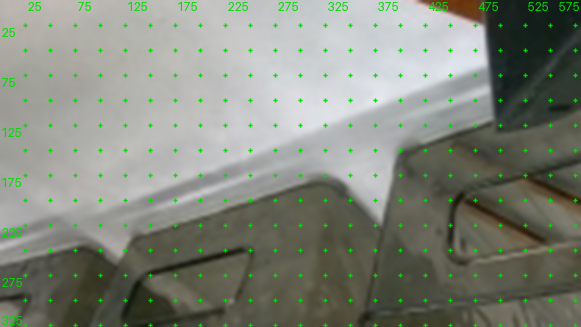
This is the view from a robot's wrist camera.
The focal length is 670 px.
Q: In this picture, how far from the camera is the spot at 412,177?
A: 255 mm
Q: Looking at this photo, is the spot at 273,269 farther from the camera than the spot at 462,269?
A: yes
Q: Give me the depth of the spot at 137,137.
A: 309 mm
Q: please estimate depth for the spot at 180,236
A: 344 mm
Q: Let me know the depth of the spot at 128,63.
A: 272 mm
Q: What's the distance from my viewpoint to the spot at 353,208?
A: 301 mm
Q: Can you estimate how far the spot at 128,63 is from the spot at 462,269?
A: 153 mm
